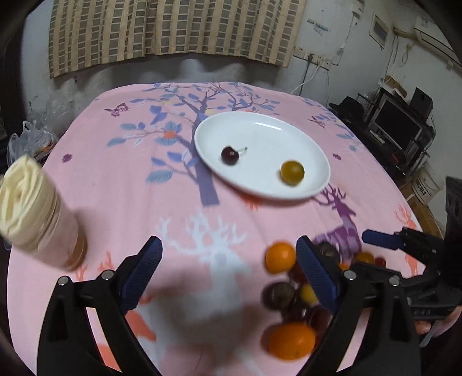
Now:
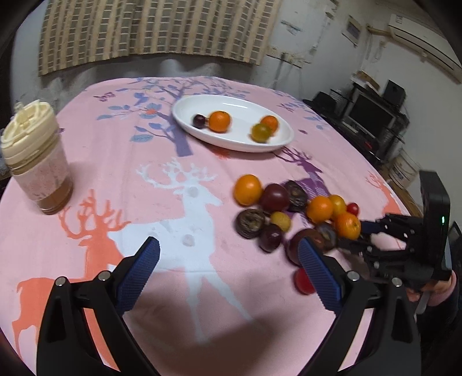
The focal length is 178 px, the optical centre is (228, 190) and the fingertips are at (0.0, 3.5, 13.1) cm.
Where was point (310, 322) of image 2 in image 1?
out of view
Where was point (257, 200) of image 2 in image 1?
[289, 270]
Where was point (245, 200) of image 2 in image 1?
[277, 272]
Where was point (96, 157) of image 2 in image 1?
[109, 202]
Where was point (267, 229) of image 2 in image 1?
[296, 307]
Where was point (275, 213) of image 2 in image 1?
[304, 285]
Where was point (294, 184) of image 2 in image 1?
[328, 246]
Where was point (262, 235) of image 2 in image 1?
[291, 313]
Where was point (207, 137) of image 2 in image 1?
[236, 183]
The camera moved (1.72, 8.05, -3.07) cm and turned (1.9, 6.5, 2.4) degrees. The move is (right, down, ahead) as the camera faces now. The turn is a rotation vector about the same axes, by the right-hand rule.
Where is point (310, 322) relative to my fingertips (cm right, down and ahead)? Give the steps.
Match in image 1: out of view, so can't triangulate
Depth ~ 12.5 cm
Right of the camera ~ 8.1 cm
Down from the camera ~ 13.0 cm
From the fingertips = (right, down, depth) - fingertips = (8.1, 13.0, 12.5) - (0.0, 3.5, 13.1) = (8.1, 9.5, -0.6) cm
Is that point where the fingertips would close? no
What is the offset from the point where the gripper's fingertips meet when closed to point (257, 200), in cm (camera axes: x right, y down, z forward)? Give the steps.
Match in image 1: (289, 270)
Lens distortion: too large to triangulate
Depth ~ 21.0 cm
Right of the camera = (x - centre x) * depth / focal length = (257 - 228) * 21.0 / 178 = 3.4 cm
Down from the camera = (y - centre y) * depth / focal length = (200 - 190) * 21.0 / 178 = 1.2 cm
From the fingertips = (right, down, depth) - fingertips = (3.4, 1.2, 21.0) - (0.0, 3.5, 13.1) = (3.4, -2.3, 7.9) cm
Is that point where the fingertips would close? no
